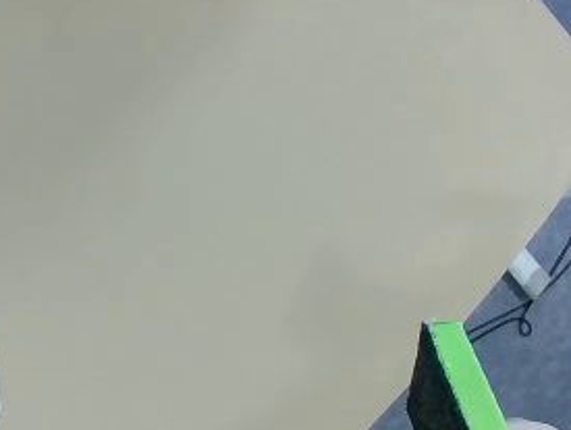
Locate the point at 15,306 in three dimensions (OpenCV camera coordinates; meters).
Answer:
(-0.161, 0.057, 0.433)

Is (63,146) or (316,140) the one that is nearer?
(63,146)

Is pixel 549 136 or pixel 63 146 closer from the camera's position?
pixel 63 146

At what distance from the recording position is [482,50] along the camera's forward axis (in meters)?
0.534

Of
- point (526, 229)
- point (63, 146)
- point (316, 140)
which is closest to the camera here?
point (63, 146)

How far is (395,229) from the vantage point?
0.504 meters

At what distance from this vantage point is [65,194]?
44.6cm

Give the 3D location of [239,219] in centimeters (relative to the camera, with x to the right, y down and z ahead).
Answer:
(-2.9, 0.3, 47.5)

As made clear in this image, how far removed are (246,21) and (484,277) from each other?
0.792 ft

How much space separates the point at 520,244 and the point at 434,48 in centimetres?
15.2

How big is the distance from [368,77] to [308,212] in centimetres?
10.2

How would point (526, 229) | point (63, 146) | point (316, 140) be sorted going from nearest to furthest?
point (63, 146)
point (316, 140)
point (526, 229)

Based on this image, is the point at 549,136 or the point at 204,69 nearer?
the point at 204,69

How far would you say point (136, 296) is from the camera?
0.454 metres

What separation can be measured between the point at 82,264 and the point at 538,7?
38.9 cm

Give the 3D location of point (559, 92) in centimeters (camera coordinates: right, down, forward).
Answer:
(21.3, -9.0, 55.1)

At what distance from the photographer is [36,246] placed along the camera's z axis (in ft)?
1.439

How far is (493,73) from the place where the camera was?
53.5 centimetres

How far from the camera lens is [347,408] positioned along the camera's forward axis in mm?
486

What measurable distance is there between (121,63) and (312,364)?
228 mm

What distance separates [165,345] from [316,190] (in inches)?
5.48

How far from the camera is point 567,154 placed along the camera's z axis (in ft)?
1.799

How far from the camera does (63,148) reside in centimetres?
44.7
